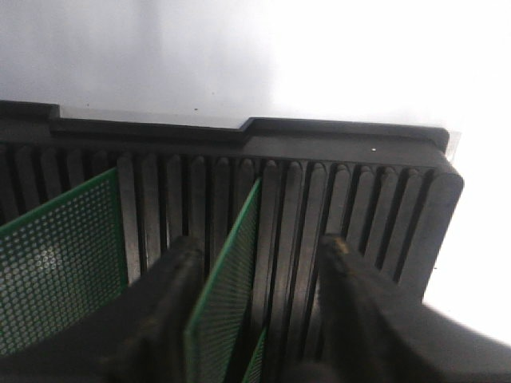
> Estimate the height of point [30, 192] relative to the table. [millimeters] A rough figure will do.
37 mm
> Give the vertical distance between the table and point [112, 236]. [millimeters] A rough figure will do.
38 mm
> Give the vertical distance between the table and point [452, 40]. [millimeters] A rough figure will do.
0 mm
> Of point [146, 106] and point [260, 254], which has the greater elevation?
Point [260, 254]
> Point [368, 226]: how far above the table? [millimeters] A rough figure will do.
32 mm
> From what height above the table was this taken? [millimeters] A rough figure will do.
177 mm
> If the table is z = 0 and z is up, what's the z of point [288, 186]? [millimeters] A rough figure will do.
35 mm
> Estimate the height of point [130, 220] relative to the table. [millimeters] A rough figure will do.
34 mm
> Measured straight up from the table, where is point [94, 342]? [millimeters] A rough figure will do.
125 mm
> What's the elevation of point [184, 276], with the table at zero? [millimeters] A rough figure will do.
98 mm
